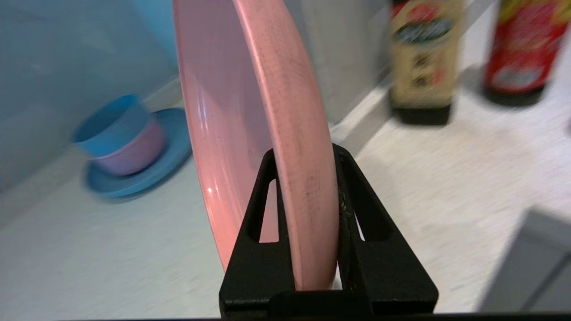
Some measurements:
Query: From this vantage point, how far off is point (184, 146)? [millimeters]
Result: Somewhere near 470 mm.
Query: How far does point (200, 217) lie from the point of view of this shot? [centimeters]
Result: I'd estimate 37.7 cm.
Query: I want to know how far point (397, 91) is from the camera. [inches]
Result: Close to 13.0 in.
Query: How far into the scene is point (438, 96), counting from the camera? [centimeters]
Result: It's about 31.2 cm away.
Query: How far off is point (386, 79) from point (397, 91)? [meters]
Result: Around 0.038 m.
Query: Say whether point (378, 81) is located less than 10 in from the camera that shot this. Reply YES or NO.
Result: NO.
